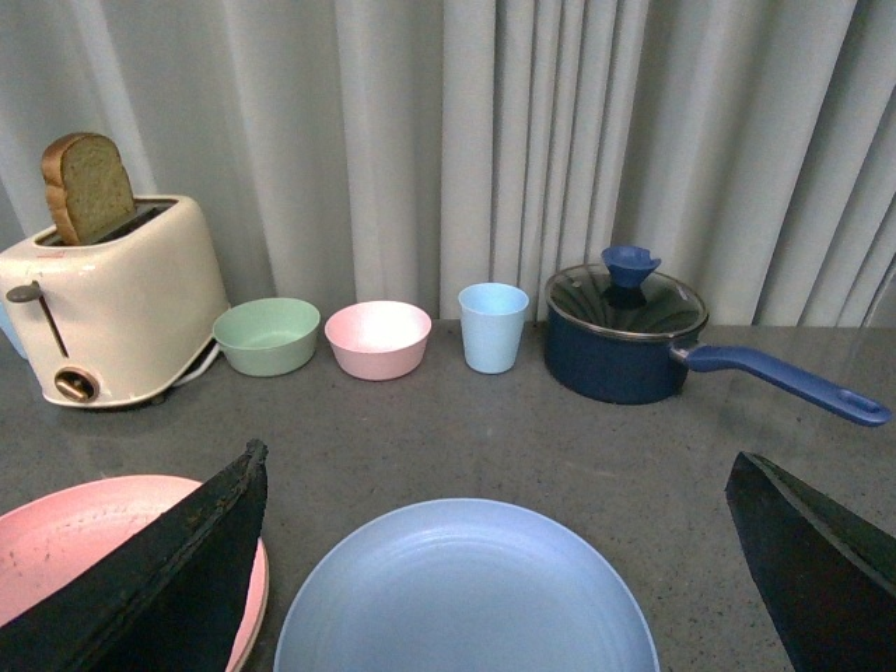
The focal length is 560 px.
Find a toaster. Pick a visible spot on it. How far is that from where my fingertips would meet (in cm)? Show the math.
Where the fingertips would meet: at (492, 467), depth ≈ 10.0 cm
Toaster: at (114, 314), depth ≈ 49.8 cm
Ahead = object depth − fingertip depth = 49.8 − 10.0 = 39.8 cm
Right of the fingertips ≈ -30.9 cm
Down from the fingertips ≈ -4.8 cm
Distance = √(ahead² + right² + down²) = √(39.8² + (-30.9)² + (-4.8)²) = 50.6 cm
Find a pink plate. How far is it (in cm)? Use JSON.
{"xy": [58, 535], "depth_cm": 40.1}
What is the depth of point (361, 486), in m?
0.471
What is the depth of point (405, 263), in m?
0.685
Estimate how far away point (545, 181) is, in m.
0.627
